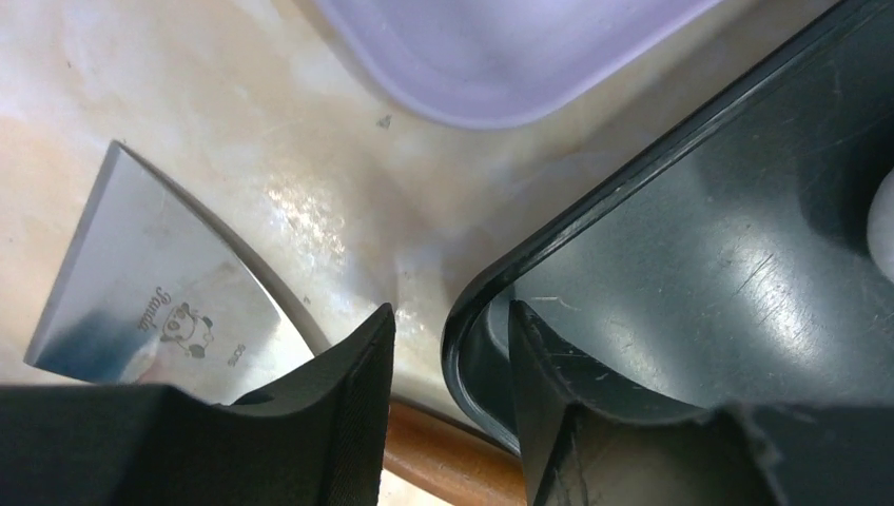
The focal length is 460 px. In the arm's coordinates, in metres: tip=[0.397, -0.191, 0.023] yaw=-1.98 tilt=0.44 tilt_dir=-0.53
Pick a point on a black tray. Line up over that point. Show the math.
Black tray: at (702, 276)
Going straight down, the gripper lands at: (454, 312)
Gap right in the image ~ 0.086 m
Gap up in the image ~ 0.008 m
Image right, in the arm's axes = (cos(yaw), sin(yaw)) = (cos(-1.98), sin(-1.98)) = (-0.398, -0.917)
Image up, in the arm's axes = (-sin(yaw), cos(yaw)) = (0.917, -0.398)
Move = gap right * image right + gap up * image up = 0.086 * (-0.398, -0.917) + 0.008 * (0.917, -0.398) = (-0.027, -0.082) m
Target = tip + move = (0.397, -0.191) + (-0.027, -0.082) = (0.370, -0.273) m
Distance to move = sqrt((-0.027)**2 + (-0.082)**2) = 0.086 m
Lined up before moving (within 0.02 m)? 0.086 >= 0.02, so no
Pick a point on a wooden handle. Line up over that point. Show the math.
Wooden handle: at (439, 458)
Going straight down, the gripper lands at: (454, 312)
Gap right in the image ~ -0.006 m
Gap up in the image ~ -0.053 m
Image right, in the arm's axes = (cos(yaw), sin(yaw)) = (cos(-1.98), sin(-1.98)) = (-0.398, -0.917)
Image up, in the arm's axes = (-sin(yaw), cos(yaw)) = (0.917, -0.398)
Move = gap right * image right + gap up * image up = -0.006 * (-0.398, -0.917) + (-0.053) * (0.917, -0.398) = (-0.046, 0.027) m
Target = tip + move = (0.397, -0.191) + (-0.046, 0.027) = (0.351, -0.164) m
Distance to move = sqrt((-0.046)**2 + 0.027**2) = 0.053 m
Lined up before moving (within 0.02 m)? 0.053 >= 0.02, so no
